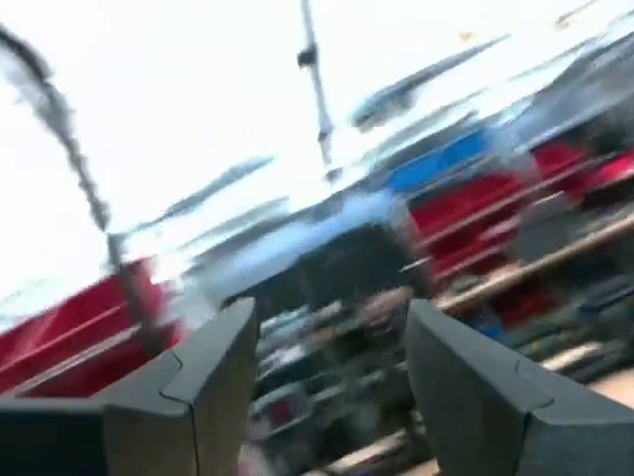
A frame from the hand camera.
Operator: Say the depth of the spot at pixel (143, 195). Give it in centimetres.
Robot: About 324 cm
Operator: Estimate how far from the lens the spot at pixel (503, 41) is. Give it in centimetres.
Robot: About 376 cm
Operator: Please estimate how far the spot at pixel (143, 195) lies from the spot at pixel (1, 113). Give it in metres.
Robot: About 1.14 m
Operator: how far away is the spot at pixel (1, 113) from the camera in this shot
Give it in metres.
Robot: About 2.23 m
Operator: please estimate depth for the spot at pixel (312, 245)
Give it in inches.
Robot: About 140 in
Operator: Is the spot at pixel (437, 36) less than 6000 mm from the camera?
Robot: Yes
